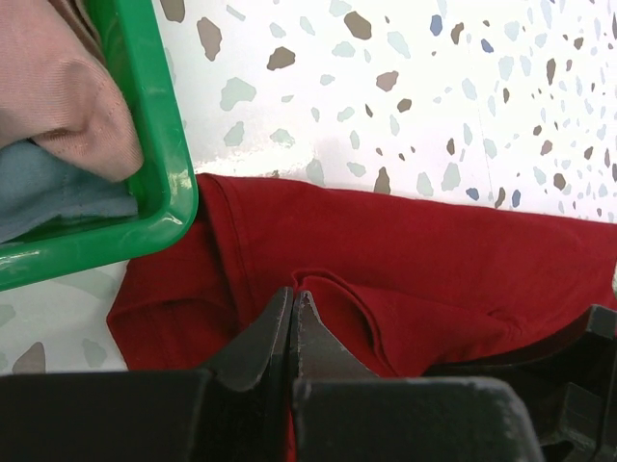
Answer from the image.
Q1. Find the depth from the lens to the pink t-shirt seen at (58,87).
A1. 4.4 inches

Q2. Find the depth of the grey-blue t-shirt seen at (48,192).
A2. 5.7 inches

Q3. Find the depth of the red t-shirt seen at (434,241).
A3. 10.6 inches

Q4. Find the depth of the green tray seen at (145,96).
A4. 4.8 inches

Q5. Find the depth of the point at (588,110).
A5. 14.8 inches

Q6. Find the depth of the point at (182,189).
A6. 5.0 inches

